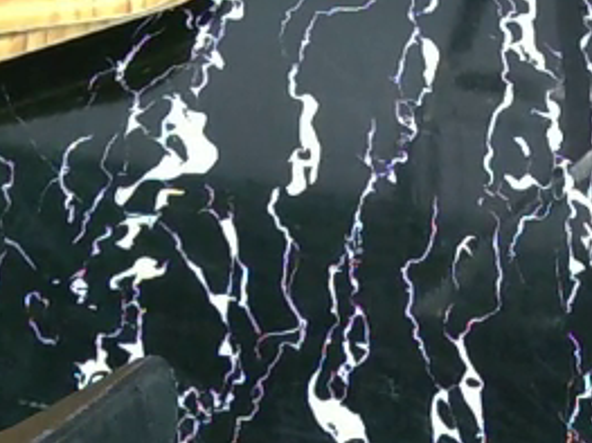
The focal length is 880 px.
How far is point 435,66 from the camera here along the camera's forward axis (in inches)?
17.53

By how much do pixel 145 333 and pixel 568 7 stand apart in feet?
0.940

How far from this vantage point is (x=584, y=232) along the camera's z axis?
1.389 ft

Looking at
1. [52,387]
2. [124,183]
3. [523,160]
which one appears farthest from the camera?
[523,160]

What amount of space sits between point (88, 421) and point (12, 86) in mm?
313

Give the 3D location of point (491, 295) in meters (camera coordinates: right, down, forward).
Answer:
(0.092, 0.035, 0.403)

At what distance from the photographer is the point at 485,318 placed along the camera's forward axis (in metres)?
0.398

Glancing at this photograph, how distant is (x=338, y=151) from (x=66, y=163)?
11.9 centimetres

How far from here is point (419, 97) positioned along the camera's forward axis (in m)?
0.437

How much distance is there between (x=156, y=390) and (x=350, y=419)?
0.243m

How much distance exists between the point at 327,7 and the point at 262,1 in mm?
32

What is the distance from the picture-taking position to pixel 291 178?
0.409m

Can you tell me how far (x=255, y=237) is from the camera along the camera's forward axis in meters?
0.396

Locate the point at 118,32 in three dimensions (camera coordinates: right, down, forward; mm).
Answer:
(-78, -85, 422)

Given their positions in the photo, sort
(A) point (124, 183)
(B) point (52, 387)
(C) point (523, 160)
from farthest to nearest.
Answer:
1. (C) point (523, 160)
2. (A) point (124, 183)
3. (B) point (52, 387)

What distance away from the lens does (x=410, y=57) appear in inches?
17.51

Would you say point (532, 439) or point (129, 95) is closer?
point (532, 439)

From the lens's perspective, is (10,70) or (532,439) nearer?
(532,439)

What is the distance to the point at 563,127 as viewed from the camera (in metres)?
0.445

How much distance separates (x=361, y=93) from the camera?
1.417 feet

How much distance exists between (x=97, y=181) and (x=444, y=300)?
16.0 centimetres

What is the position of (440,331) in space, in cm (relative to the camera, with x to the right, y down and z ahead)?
(6.6, 5.0, 39.2)

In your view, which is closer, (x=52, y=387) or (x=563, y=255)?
(x=52, y=387)
